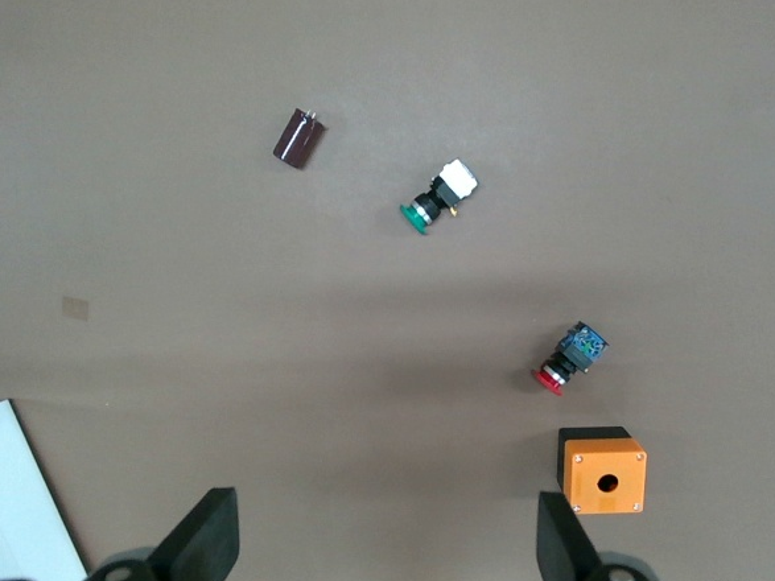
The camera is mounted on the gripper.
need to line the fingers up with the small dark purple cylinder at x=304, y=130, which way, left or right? left
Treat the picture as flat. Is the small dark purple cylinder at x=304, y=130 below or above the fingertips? above
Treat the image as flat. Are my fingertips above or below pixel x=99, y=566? above
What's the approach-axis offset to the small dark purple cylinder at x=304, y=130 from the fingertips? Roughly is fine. 36 centimeters
